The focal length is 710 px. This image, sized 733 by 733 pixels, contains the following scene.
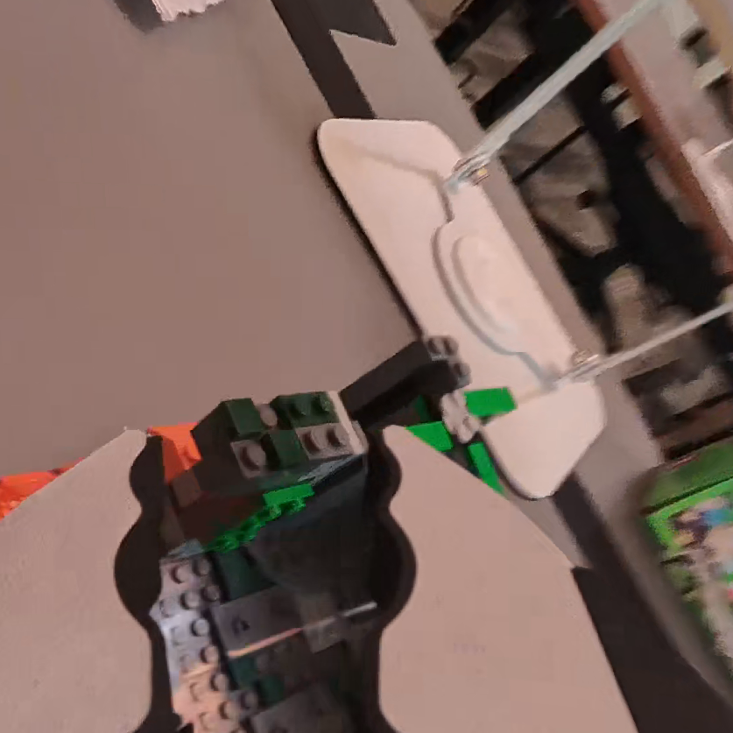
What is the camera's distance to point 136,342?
0.226 meters

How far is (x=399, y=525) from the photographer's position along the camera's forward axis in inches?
3.94

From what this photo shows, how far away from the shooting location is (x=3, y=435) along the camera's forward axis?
0.574 ft

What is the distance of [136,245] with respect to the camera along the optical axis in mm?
248

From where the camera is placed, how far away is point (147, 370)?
22.4 cm

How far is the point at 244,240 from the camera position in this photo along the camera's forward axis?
0.978 ft
